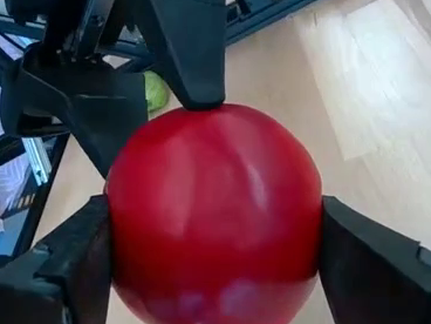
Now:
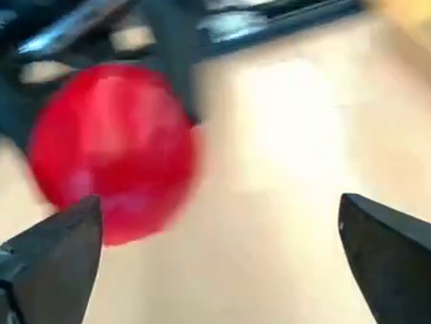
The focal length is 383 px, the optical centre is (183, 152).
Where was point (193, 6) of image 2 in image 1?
moved
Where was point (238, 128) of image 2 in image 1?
[319, 88]
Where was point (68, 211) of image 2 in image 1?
on the gripper
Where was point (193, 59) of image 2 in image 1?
moved
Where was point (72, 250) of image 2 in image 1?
on the gripper
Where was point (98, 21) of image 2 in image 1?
moved
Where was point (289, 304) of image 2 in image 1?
hidden
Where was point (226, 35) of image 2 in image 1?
out of view
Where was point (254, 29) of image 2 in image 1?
out of view
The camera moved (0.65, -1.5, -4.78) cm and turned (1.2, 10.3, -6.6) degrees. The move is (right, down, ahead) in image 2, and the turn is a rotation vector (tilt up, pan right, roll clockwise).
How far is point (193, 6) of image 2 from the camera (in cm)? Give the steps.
In image 1: it moved, so can't triangulate
Depth by eye ~ 15.9 cm
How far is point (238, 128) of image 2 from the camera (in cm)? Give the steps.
In image 1: (319, 88)
Lens distortion: small
Corrected for the turn = (319, 88) rotated by (-1.2, -10.3, 6.6) degrees = (251, 110)
Disparity in y = 110 - 128 = -18 px
Pixels from centre = 110 - 152 = -42 px
Depth = (focal length * move down - pixels from centre * move ahead) / disparity = (383 * (-1.5) - (-42) * (-4.78)) / (-18) = (-574.5 - 200.76) / (-18) = -775.26 / (-18) = 43.1 cm
